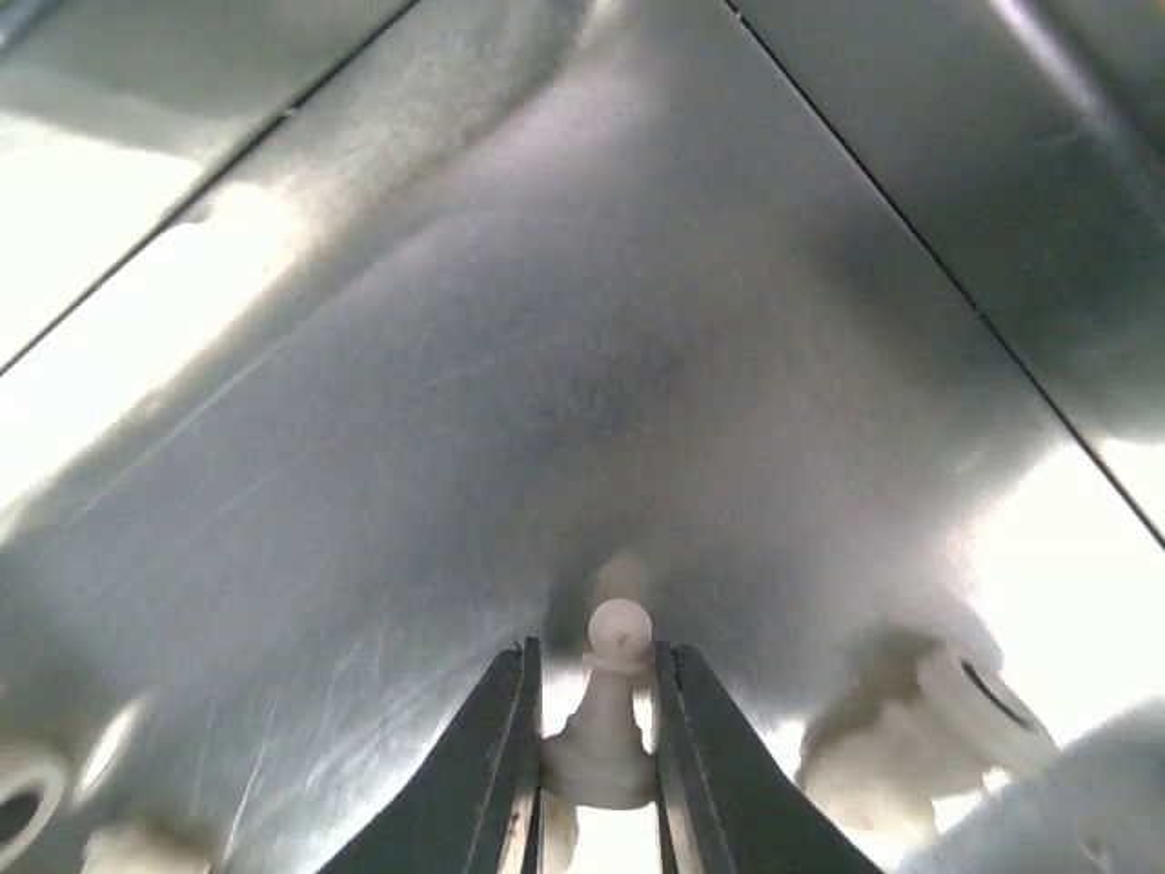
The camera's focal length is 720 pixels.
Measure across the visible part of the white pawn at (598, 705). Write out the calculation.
Actual size: about 2.7 cm
Opposite edges: (598, 609), (598, 807)
Size in pixels = 807 - 609 = 198 px
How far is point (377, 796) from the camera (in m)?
0.107
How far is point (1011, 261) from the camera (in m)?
0.084
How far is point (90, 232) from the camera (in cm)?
9.6
